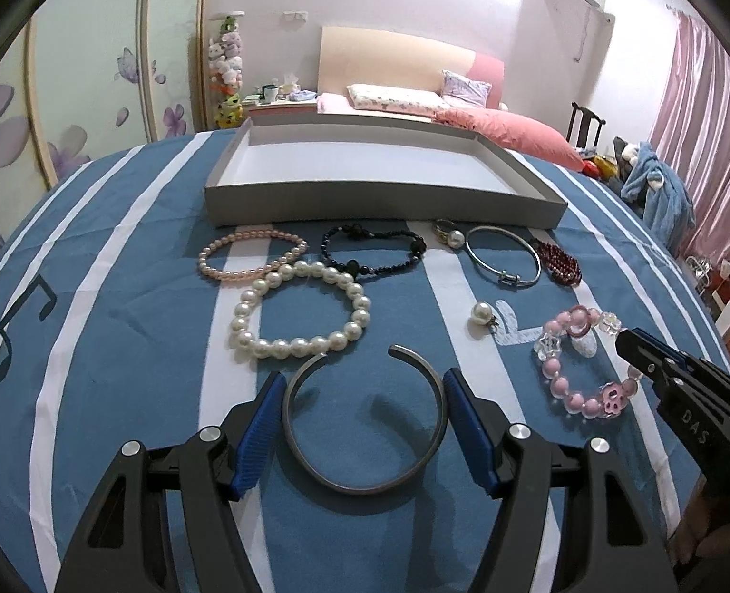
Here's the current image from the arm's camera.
Question: Estimate the true distance between the pink bed at (x=414, y=98) and the shallow grey cardboard tray at (x=381, y=203).
Answer: 72.9 inches

Question: depth of the pink bed at (x=414, y=98)
Answer: 61.8 inches

Question: Work out how far the spot at pixel (x=348, y=195) is from the spot at pixel (x=501, y=218).
Answer: 5.4 inches

Question: Taking the spot at pixel (x=575, y=428) as the reference, how far behind it is the spot at pixel (x=348, y=195) in depth?
Answer: 2.9 inches

Question: Which has the larger depth value, the spot at pixel (x=526, y=231) or the shallow grey cardboard tray at (x=381, y=203)?
Answer: The spot at pixel (x=526, y=231)

Question: Quick one: the spot at pixel (x=594, y=396) nearer the lens than the spot at pixel (x=501, y=218)? (Y/N)
Answer: Y

